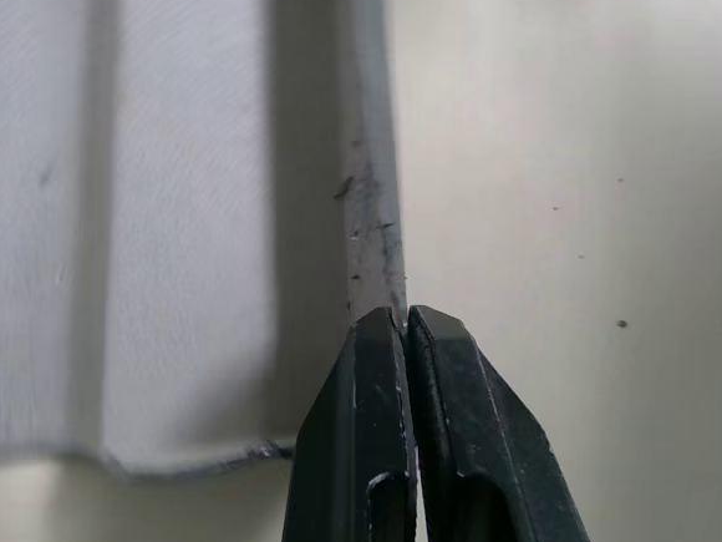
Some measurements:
### Along the viewing direction, how far away is point [156, 410]?
[a] 2.4 inches
[b] 0.9 inches
[c] 1.5 inches
[d] 4.0 inches
d

### Of the two, point [498, 249] and point [228, 334], which one is farther back?
[a] point [498, 249]
[b] point [228, 334]
a

### Let me know the depth of point [23, 46].
[a] 2.0 inches
[b] 4.2 inches
b

### Which of point [614, 334] or point [467, 376] is the shorter distance from the camera?
[a] point [467, 376]
[b] point [614, 334]
a

### Point [184, 52] is how far from the camera?
[a] 2.8 inches
[b] 4.8 inches
b

